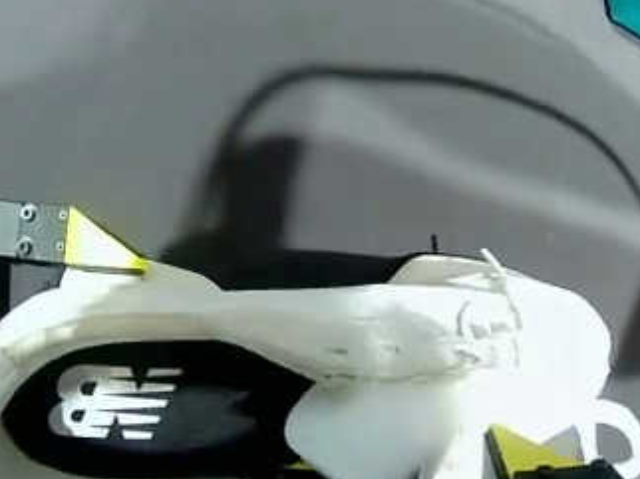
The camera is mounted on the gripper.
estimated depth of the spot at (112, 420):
5.5 inches
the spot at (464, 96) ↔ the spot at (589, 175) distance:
4.3 inches
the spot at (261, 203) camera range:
7.9 inches
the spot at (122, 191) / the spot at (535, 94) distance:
9.7 inches
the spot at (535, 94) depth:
9.3 inches
